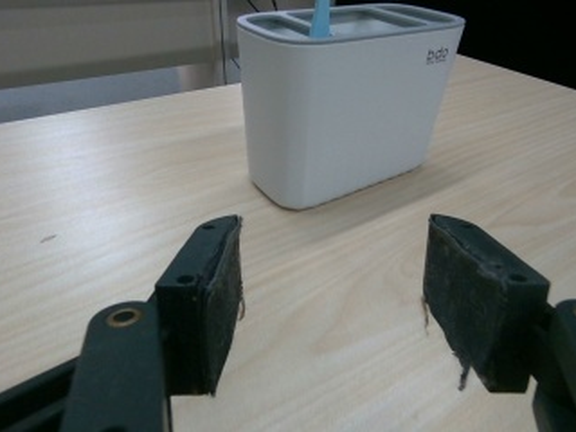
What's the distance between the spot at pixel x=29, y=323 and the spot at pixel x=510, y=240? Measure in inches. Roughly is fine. 11
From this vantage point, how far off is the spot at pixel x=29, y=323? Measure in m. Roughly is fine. 0.19
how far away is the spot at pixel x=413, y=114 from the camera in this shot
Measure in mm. 272
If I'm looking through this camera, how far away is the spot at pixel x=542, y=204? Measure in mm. 286
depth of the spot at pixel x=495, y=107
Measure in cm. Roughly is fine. 44
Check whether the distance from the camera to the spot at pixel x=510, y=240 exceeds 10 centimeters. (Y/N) Y.
